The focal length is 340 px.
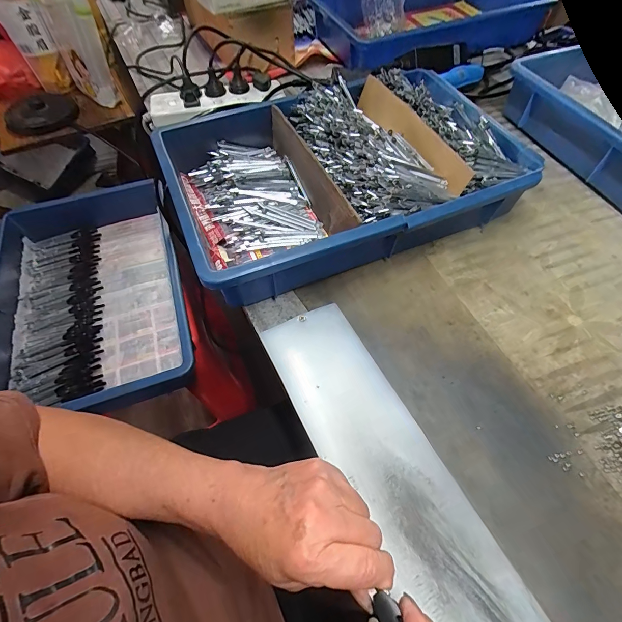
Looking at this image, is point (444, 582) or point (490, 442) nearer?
point (444, 582)

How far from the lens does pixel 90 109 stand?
29.91 inches

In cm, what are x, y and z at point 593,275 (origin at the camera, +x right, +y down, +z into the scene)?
(33.9, -4.3, 40.9)

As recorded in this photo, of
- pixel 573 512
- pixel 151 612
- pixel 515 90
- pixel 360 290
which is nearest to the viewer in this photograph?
pixel 151 612

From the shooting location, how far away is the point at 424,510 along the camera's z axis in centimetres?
27.8

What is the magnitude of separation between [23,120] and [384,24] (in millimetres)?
754

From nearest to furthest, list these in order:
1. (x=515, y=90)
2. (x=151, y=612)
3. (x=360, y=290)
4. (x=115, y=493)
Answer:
(x=151, y=612) → (x=115, y=493) → (x=360, y=290) → (x=515, y=90)

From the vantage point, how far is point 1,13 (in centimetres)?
64.6

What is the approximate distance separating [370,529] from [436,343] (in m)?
0.209

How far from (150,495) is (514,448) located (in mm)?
305

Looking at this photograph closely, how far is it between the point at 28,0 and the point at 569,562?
3.528ft

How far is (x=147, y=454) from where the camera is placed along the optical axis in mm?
258

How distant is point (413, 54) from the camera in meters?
0.564

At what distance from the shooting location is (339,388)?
333 millimetres

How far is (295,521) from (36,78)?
3.289 feet

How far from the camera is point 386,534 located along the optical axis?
0.881ft

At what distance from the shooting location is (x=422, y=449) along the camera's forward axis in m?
0.304

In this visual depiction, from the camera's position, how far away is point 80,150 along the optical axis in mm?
1351

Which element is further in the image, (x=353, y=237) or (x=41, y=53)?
(x=41, y=53)

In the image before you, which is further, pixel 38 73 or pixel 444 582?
pixel 38 73

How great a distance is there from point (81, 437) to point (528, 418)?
38.7 centimetres

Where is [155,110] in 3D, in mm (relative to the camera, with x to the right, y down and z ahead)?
(-245, -315, 537)

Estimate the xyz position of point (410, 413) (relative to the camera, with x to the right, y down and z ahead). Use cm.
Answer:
(9.5, 9.7, 32.4)
